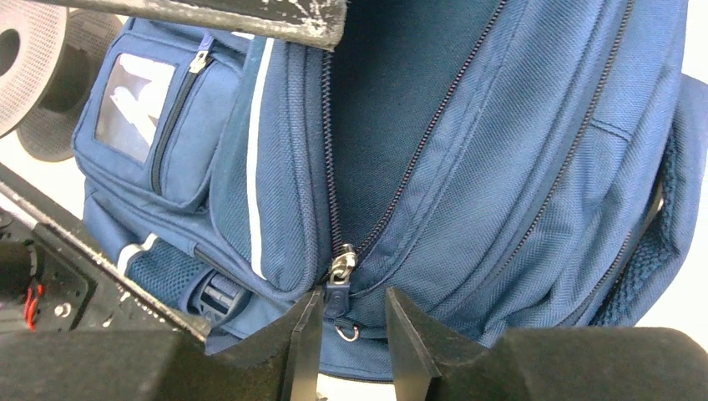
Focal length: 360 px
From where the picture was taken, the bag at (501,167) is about 14.0cm away.
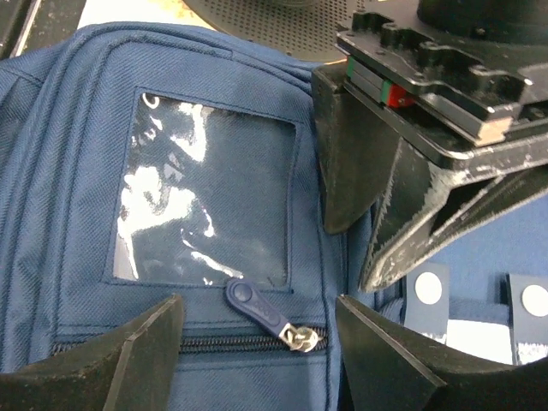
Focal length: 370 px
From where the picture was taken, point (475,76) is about 9.1cm away.
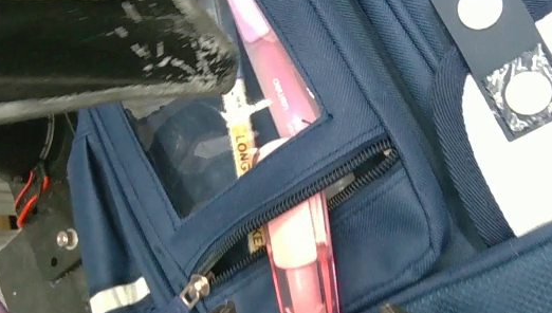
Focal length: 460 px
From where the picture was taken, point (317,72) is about 18.1cm away.
